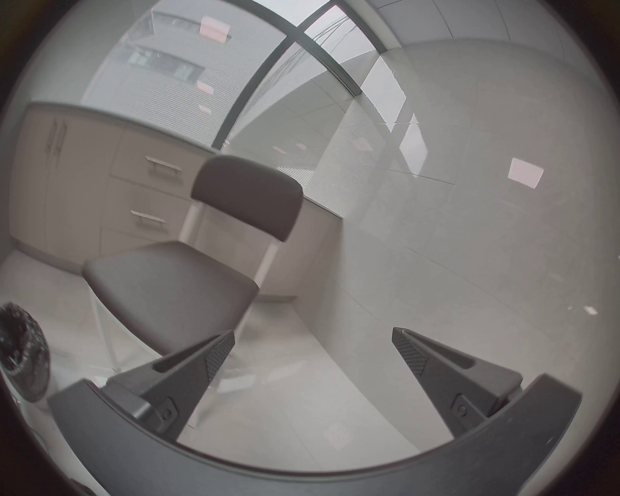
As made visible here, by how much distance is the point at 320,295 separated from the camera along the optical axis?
1096 millimetres

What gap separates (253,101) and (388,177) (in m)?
1.003

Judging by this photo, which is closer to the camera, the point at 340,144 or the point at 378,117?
the point at 378,117

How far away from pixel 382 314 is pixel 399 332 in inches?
31.56

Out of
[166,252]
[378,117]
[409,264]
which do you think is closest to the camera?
[166,252]

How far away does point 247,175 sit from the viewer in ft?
1.591

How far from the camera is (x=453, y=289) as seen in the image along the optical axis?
55.0 centimetres

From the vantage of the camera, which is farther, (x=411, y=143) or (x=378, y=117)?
(x=378, y=117)

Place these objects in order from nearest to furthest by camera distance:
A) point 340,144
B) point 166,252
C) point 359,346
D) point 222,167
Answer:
point 166,252 → point 222,167 → point 359,346 → point 340,144

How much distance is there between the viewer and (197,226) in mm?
658

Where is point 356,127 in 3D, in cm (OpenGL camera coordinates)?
(37.3, 97.2, -111.7)

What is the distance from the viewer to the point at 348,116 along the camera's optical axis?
120.1 cm

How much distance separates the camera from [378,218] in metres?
0.880

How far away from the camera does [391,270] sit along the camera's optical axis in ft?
2.559

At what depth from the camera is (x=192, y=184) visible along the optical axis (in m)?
0.570

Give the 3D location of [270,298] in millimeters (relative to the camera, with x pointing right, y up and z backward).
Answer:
(-278, -351, -1146)

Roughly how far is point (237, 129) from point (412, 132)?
3.597 ft

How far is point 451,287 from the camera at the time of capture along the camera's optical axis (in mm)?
556

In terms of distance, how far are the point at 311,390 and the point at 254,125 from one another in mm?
1595

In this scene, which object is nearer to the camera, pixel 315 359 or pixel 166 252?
pixel 166 252

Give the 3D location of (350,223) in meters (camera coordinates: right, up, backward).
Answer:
(0.256, 0.160, -1.024)

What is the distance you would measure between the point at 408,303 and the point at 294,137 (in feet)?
4.318

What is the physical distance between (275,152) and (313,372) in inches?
56.72
